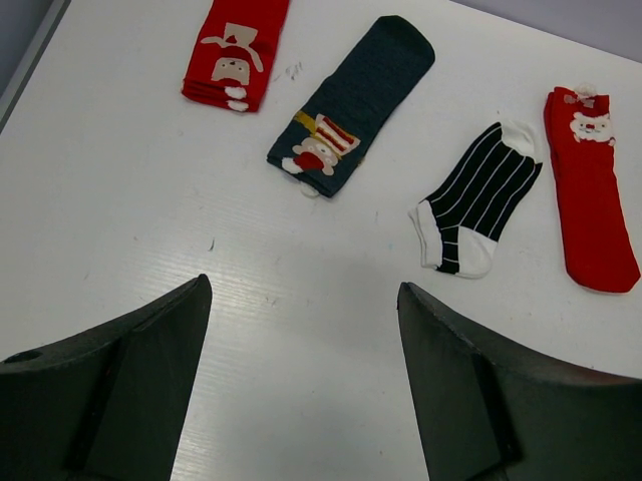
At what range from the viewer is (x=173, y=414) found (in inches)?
4.47

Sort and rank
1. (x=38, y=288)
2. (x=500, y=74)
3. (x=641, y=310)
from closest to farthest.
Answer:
(x=38, y=288)
(x=641, y=310)
(x=500, y=74)

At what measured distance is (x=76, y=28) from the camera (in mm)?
409

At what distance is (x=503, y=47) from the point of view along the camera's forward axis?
0.489 meters

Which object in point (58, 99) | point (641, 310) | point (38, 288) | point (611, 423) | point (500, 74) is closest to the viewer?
point (611, 423)

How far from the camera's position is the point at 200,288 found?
0.451 ft

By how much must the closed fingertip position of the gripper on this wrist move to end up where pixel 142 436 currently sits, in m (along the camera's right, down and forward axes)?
(-0.037, 0.029, -0.055)

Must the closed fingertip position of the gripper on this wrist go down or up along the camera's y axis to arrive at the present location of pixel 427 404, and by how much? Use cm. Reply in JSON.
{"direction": "down", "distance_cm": 2.8}

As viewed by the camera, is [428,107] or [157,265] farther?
[428,107]

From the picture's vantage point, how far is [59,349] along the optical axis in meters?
0.081

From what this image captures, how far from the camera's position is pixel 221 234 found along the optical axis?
14.73 inches

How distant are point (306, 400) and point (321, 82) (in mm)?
330

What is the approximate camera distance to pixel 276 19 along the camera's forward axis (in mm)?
439

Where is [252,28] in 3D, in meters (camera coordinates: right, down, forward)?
(-0.074, -0.235, 0.426)

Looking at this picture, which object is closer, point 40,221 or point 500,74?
point 40,221

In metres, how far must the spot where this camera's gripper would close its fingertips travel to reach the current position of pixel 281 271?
0.227

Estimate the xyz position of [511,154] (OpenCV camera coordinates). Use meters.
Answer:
(0.213, -0.098, 0.433)

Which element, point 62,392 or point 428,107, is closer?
point 62,392

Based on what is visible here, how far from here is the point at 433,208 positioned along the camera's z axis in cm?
40.4

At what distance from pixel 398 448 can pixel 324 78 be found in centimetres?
38.4

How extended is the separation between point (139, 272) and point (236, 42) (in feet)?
0.856

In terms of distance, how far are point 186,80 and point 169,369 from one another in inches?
14.41

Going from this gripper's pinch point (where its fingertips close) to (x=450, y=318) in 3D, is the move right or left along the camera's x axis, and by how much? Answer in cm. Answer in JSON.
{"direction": "right", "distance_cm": 4.1}

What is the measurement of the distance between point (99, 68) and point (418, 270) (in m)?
0.387

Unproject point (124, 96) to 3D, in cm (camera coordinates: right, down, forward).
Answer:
(-19.9, -15.0, 39.7)

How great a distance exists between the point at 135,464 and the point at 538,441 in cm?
8.6

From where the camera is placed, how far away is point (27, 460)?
62 mm
